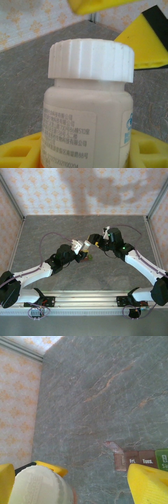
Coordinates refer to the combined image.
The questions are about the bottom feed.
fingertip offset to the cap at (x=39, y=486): 2.4cm left, 1.7cm down, 0.1cm forward
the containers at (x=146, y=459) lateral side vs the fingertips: right
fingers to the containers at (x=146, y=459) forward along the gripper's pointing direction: 11.8cm
